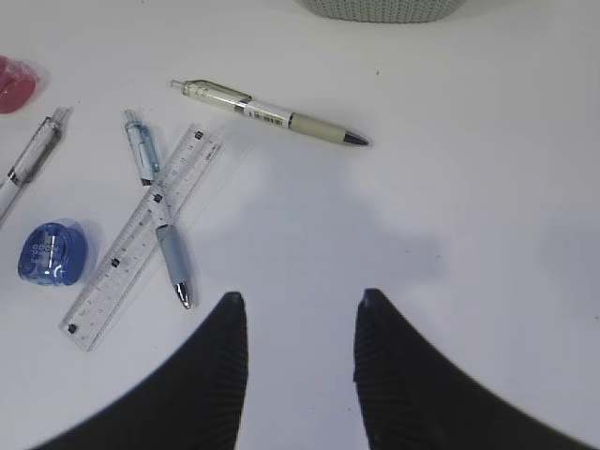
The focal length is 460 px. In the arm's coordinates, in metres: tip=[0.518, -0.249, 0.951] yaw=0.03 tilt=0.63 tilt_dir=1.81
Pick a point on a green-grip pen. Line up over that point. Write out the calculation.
Green-grip pen: pixel (273, 113)
Spot straight below the gripper: (331, 297)
Offset right in the picture ≈ -0.038 m
Offset up in the picture ≈ 0.122 m
Picture right, in the arm's axes = (cos(yaw), sin(yaw)) = (cos(0.03), sin(0.03)) = (1.000, 0.030)
Picture up, in the arm's axes = (-sin(yaw), cos(yaw)) = (-0.030, 1.000)
Move = offset right × picture right + offset up × picture up = -0.038 × (1.000, 0.030) + 0.122 × (-0.030, 1.000) = (-0.042, 0.121) m
New position = tip + move = (0.518, -0.249) + (-0.042, 0.121) = (0.476, -0.128) m
Length of the move = √((-0.042)² + 0.121²) = 0.128 m
Lined up to begin with (within 0.02 m)? 0.128 ≥ 0.02, so no
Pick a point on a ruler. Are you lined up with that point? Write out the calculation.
Ruler: pixel (141, 240)
Spot straight below the gripper: (331, 297)
Offset right in the picture ≈ -0.126 m
Offset up in the picture ≈ 0.038 m
Picture right, in the arm's axes = (cos(yaw), sin(yaw)) = (cos(0.03), sin(0.03)) = (1.000, 0.030)
Picture up, in the arm's axes = (-sin(yaw), cos(yaw)) = (-0.030, 1.000)
Move = offset right × picture right + offset up × picture up = -0.126 × (1.000, 0.030) + 0.038 × (-0.030, 1.000) = (-0.127, 0.034) m
New position = tip + move = (0.518, -0.249) + (-0.127, 0.034) = (0.391, -0.215) m
Length of the move = √((-0.127)² + 0.034²) = 0.131 m
Lined up (within 0.02 m)? 0.131 ≥ 0.02, so no
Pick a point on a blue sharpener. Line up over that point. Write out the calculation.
Blue sharpener: pixel (54, 253)
Spot straight below the gripper: (331, 297)
Offset right in the picture ≈ -0.176 m
Offset up in the picture ≈ 0.028 m
Picture right, in the arm's axes = (cos(yaw), sin(yaw)) = (cos(0.03), sin(0.03)) = (1.000, 0.030)
Picture up, in the arm's axes = (-sin(yaw), cos(yaw)) = (-0.030, 1.000)
Move = offset right × picture right + offset up × picture up = -0.176 × (1.000, 0.030) + 0.028 × (-0.030, 1.000) = (-0.177, 0.023) m
New position = tip + move = (0.518, -0.249) + (-0.177, 0.023) = (0.341, -0.226) m
Length of the move = √((-0.177)² + 0.023²) = 0.178 m
Lined up to begin with (within 0.02 m)? 0.178 ≥ 0.02, so no
